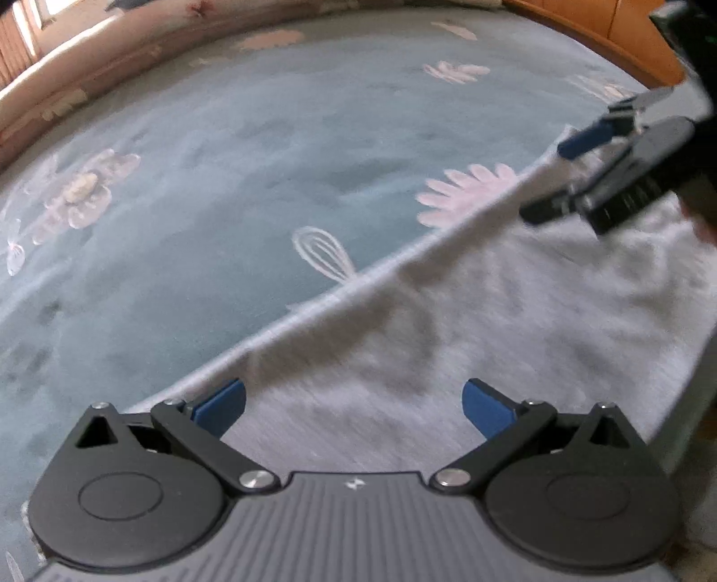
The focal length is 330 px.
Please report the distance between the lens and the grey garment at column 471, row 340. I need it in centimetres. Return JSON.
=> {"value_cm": 18.9}
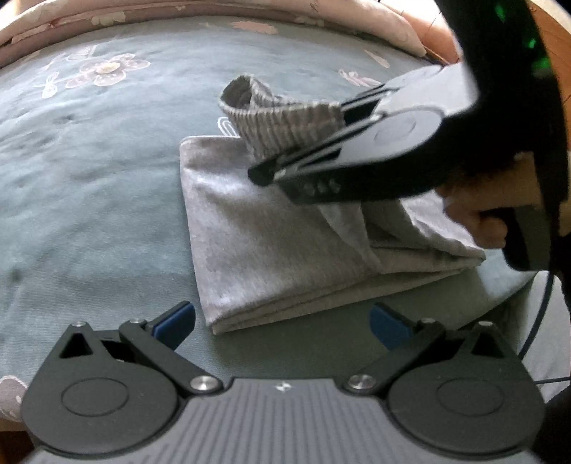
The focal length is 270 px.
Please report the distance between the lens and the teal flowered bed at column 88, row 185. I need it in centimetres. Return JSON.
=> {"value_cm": 22.2}
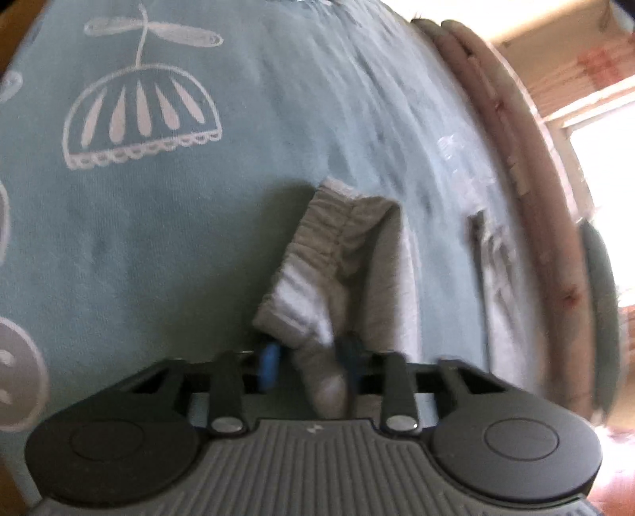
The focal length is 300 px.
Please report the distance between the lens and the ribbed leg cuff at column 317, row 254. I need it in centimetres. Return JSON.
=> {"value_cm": 14.5}
